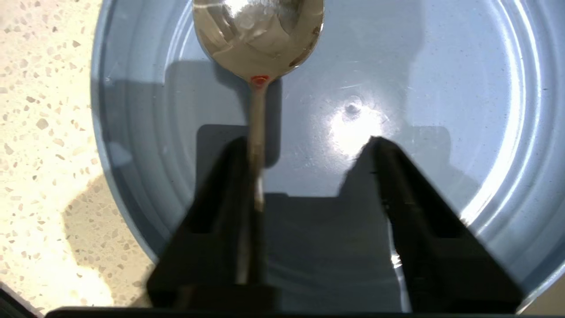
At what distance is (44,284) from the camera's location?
0.453 ft

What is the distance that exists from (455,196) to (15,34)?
0.205 metres

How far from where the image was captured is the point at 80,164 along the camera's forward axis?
13.2 cm

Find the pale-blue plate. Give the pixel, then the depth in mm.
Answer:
(419,88), 119 mm

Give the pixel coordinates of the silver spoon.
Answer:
(258, 39)

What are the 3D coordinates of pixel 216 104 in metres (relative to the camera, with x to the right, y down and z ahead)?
(-0.028, -0.025, 0.123)

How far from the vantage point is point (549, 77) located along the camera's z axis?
0.371 feet

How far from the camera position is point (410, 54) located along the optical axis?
118 mm

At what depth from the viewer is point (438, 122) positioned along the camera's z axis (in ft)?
0.392

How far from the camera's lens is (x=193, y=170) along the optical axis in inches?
4.90

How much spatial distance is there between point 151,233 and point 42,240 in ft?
0.217

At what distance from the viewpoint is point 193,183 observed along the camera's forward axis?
0.124m

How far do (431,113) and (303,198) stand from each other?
0.212 feet

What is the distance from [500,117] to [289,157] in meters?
0.089

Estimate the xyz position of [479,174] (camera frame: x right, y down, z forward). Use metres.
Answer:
(0.083, 0.005, 0.121)

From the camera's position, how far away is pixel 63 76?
128 millimetres
